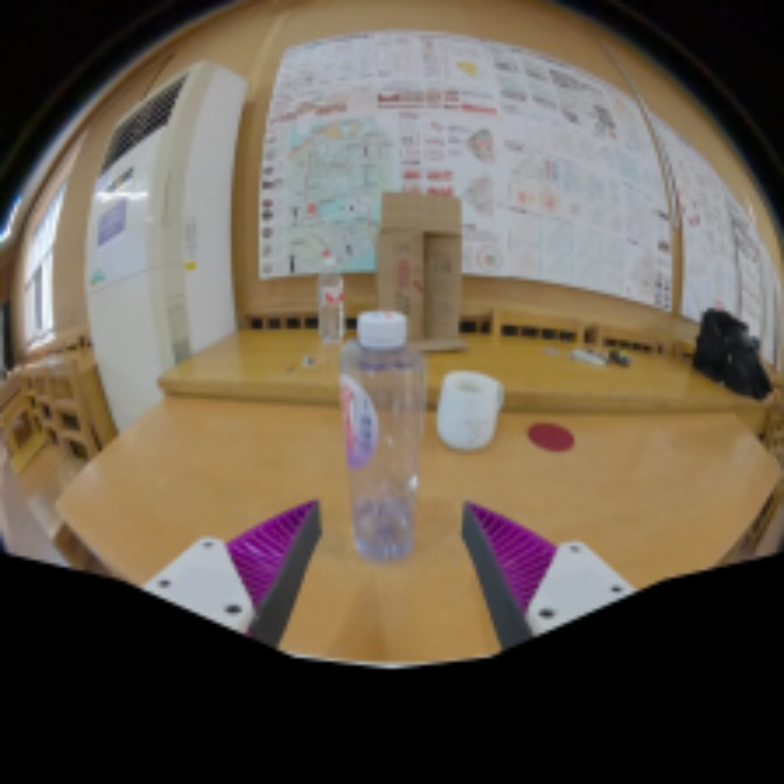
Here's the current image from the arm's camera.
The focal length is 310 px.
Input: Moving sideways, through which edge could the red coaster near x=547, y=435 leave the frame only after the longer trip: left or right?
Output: Left.
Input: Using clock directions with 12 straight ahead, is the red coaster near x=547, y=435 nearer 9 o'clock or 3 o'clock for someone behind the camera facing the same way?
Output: 3 o'clock.
